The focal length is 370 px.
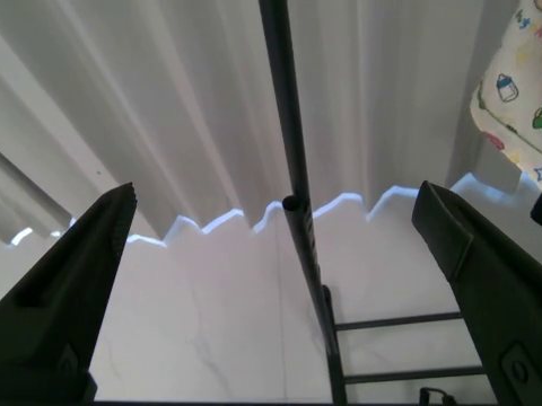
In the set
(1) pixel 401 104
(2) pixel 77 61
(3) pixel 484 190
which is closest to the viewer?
(2) pixel 77 61

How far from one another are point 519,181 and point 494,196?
101 mm

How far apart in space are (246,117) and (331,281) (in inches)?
22.37

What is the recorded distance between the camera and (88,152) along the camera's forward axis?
3.451ft

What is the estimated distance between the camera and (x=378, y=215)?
125.8cm

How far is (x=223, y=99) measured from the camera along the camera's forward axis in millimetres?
974

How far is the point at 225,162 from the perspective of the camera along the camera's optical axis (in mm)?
1119

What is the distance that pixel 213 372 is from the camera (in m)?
1.080

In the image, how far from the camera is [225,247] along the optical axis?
1280 millimetres

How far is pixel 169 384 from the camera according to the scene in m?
1.080

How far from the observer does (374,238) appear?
122.1 centimetres

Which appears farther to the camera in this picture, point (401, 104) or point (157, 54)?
point (401, 104)

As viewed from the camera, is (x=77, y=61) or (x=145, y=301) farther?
(x=145, y=301)

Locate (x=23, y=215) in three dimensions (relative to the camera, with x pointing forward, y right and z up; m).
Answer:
(1.326, -0.940, -0.049)

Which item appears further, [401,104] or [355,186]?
[355,186]

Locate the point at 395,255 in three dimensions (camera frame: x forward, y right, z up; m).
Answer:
(1.183, 0.388, -0.165)

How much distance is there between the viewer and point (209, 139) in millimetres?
1061

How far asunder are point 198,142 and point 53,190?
0.543 metres

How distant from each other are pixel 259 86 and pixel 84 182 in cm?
66.1

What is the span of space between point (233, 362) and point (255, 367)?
6.9 cm

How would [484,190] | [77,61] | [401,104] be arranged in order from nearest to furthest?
[77,61], [401,104], [484,190]

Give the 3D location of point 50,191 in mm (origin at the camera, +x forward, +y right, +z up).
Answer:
(1197, -750, 40)

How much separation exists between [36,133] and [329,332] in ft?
3.080
